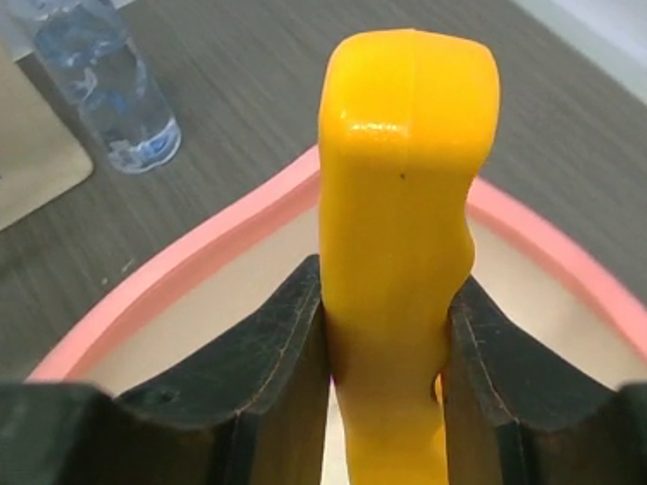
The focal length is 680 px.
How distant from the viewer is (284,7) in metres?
0.576

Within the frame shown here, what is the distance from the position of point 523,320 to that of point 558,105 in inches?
7.25

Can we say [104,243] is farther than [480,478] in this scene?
Yes

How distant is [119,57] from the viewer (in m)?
0.431

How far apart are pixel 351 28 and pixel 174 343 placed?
31.7 cm

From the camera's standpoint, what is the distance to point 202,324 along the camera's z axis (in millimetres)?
369

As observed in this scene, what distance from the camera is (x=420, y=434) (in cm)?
13.6

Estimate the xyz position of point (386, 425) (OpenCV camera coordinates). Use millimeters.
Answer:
(13, 36, 133)

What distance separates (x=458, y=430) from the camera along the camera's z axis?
0.103 meters

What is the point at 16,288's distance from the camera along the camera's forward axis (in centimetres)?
48.0

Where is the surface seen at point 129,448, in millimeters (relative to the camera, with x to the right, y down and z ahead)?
(-12, 13, 46)

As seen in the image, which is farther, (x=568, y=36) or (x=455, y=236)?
(x=568, y=36)

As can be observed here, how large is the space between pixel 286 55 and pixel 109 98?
0.519ft

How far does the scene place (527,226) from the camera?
278 millimetres

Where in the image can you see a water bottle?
(86, 52)

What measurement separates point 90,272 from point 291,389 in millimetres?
414

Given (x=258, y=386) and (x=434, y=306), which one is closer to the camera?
(x=258, y=386)

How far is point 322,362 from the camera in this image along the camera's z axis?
12.9 cm
